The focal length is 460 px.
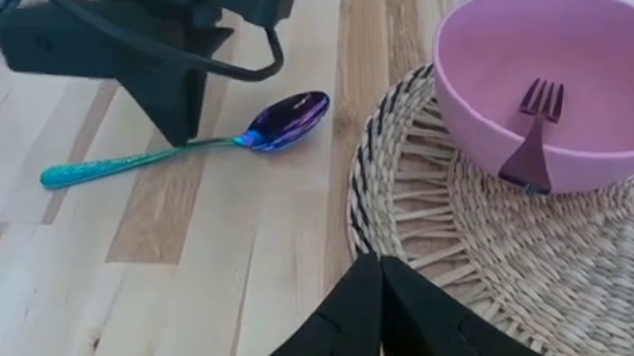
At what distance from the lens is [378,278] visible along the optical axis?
0.089 metres

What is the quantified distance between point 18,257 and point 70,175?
0.063m

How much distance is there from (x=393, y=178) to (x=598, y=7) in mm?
172

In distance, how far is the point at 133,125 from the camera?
1.170ft

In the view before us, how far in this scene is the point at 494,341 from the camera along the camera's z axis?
6.3cm

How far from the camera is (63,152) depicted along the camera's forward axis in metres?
0.344

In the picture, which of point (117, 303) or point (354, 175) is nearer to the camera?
point (117, 303)

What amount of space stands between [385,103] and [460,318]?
0.945ft

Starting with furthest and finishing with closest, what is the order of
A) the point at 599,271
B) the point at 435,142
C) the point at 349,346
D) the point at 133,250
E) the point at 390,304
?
the point at 435,142 > the point at 133,250 > the point at 599,271 > the point at 390,304 > the point at 349,346

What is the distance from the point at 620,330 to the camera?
228mm

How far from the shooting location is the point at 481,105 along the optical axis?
0.317m

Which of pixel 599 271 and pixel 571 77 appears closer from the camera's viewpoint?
pixel 599 271

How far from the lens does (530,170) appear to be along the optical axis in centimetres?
22.9

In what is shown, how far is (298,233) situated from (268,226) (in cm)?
2.0

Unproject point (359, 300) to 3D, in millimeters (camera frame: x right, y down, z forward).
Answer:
(8, 21, 78)

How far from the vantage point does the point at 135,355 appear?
245mm

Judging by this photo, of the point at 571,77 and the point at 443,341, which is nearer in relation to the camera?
the point at 443,341

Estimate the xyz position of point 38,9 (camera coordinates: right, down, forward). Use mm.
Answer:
(-126, -76, 214)

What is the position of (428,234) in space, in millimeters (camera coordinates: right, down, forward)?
(68, 35, 273)

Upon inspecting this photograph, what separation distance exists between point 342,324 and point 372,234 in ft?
0.684

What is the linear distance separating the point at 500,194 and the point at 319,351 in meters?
0.255

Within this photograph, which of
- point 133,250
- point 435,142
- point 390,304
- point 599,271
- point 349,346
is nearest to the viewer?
point 349,346

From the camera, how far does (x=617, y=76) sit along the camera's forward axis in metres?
0.291
